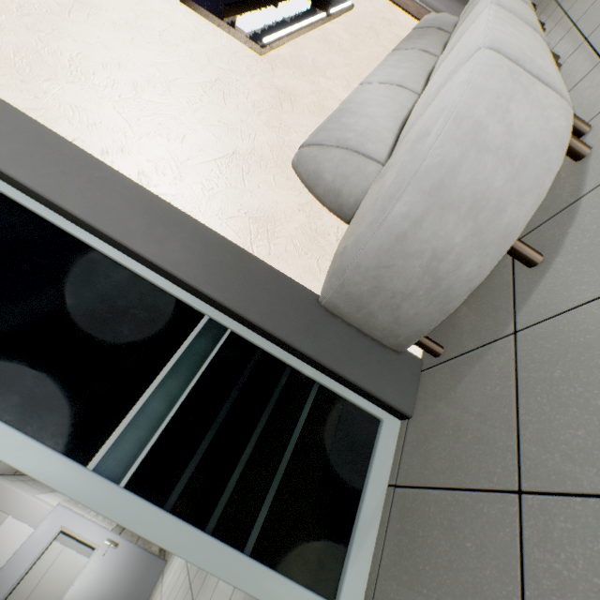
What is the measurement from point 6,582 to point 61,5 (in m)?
6.55

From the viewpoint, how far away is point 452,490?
897 mm

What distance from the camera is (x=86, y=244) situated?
48.5 inches

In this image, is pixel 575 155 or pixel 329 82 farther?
pixel 329 82

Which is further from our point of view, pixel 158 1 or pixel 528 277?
pixel 158 1

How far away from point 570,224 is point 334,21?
3.74 metres

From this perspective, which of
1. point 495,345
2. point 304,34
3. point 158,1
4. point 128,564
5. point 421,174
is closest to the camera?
point 421,174

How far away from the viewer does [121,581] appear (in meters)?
4.59

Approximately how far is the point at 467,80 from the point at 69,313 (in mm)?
1637

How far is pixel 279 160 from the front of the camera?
183cm

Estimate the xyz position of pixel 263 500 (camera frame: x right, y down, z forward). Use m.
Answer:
(-0.12, 0.69, 1.03)

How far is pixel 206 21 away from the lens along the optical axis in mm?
2342

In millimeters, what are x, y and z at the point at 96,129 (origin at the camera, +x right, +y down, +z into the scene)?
(-980, -818, 1442)

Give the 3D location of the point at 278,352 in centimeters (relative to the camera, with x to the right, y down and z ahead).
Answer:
(-9, 22, 128)

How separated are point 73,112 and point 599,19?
9.74 feet

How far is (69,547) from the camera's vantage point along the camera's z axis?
486cm

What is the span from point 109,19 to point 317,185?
176 cm

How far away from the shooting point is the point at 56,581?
183 inches

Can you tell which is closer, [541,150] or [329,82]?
[541,150]

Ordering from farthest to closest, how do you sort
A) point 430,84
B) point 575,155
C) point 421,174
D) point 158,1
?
point 158,1 → point 430,84 → point 575,155 → point 421,174

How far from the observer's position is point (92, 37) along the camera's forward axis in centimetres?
176

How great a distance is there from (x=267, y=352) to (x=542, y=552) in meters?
0.97

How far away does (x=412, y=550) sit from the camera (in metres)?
0.91
